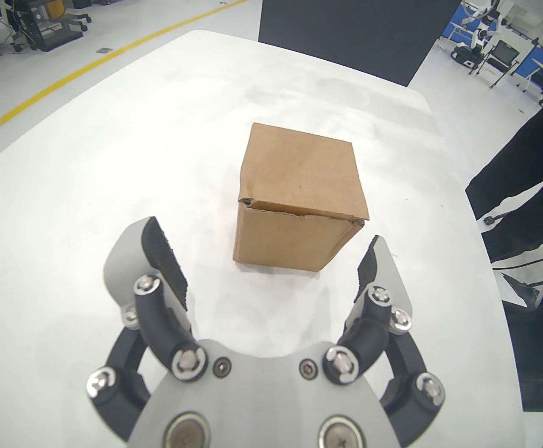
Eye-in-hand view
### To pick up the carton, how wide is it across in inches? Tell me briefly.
Close to 3 inches.

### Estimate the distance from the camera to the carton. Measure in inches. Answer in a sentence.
Its depth is about 5 inches.

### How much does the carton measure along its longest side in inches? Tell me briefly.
About 4 inches, I think.

